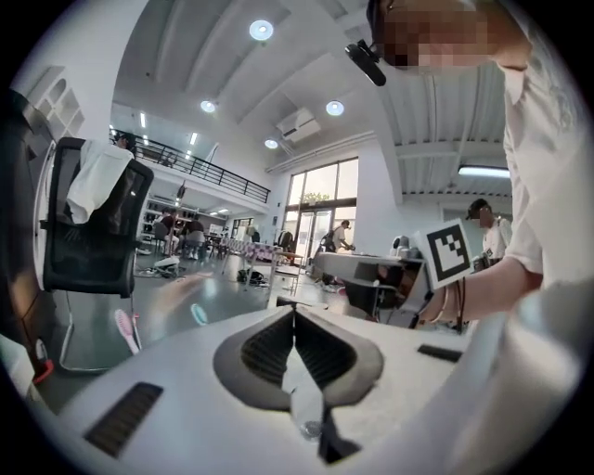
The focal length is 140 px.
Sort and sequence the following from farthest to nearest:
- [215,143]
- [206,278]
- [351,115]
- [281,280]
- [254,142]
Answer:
[254,142] > [215,143] > [351,115] > [281,280] > [206,278]

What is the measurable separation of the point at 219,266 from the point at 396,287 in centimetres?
367.7

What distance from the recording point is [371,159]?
3749 mm

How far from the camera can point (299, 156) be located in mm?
5066

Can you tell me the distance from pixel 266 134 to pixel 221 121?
1927 millimetres

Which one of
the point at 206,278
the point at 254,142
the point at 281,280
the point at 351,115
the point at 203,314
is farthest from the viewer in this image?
the point at 254,142

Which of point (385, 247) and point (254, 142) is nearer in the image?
point (385, 247)

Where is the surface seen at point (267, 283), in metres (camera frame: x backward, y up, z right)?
(-2.425, -0.831, -0.492)

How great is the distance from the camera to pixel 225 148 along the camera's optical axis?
478.1 cm

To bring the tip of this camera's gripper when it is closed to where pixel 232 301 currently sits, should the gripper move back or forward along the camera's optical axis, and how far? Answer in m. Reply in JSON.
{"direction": "forward", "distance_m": 1.396}

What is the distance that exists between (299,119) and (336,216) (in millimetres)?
3508

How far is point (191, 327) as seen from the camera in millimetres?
838

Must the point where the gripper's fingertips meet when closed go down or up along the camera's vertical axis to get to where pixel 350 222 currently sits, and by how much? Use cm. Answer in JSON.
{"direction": "up", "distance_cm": 53.7}

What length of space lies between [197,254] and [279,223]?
338.9 centimetres

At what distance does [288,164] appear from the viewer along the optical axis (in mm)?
5658

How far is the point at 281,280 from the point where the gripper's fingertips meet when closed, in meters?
3.100

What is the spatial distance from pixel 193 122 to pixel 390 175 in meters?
6.455

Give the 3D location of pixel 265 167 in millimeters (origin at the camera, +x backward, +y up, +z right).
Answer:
(-6157, 3321, -1381)

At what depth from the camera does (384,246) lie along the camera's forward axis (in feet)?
10.851

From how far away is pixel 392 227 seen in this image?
3250 millimetres

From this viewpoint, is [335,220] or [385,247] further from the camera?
[335,220]

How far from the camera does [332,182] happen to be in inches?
189.45

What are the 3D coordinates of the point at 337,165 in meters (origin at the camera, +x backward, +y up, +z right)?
(-4.750, 2.673, 1.569)

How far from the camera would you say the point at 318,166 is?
16.900 feet

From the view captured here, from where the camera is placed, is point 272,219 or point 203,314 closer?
point 203,314

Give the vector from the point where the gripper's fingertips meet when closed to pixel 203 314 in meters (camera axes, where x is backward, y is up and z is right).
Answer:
(-0.969, -0.667, -0.863)

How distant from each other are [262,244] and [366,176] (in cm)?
377.6
